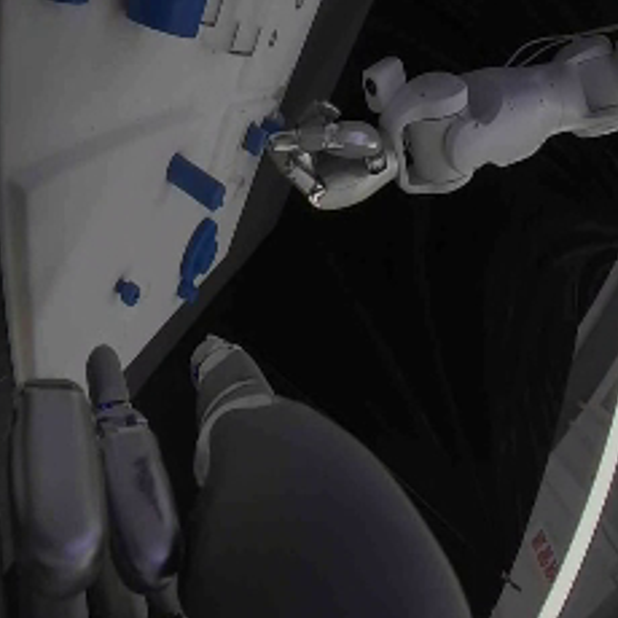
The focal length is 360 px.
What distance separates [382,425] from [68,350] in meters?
0.852

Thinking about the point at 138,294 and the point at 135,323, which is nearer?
the point at 138,294

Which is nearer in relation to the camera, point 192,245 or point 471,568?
point 192,245

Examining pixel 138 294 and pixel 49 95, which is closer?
pixel 49 95

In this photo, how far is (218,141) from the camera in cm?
29.1

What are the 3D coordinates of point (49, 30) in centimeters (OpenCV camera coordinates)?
(-7.6, -7.9, 8.9)

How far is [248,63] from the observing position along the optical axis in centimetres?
27.1

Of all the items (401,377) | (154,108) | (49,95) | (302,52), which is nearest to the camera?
(49,95)

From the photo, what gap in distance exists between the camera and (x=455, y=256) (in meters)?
0.952

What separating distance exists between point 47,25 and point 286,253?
2.609ft

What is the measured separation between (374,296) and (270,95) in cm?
61.1

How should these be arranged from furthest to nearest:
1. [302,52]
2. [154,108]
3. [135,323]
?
[302,52]
[135,323]
[154,108]

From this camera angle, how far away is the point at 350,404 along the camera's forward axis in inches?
35.90

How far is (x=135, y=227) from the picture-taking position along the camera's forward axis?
0.203 meters

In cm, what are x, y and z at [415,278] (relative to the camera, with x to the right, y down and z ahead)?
(27.3, -6.9, 94.3)

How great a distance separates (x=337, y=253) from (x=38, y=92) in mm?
838

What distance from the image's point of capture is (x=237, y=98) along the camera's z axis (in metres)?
0.285

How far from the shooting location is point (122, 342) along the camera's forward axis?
0.880ft

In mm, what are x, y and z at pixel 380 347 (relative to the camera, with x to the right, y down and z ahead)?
(181, 74, 927)

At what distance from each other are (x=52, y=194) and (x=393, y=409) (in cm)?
90.9

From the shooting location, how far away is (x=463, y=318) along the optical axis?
96.3cm

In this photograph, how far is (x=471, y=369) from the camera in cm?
97.2

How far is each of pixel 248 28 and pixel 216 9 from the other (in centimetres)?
4.1
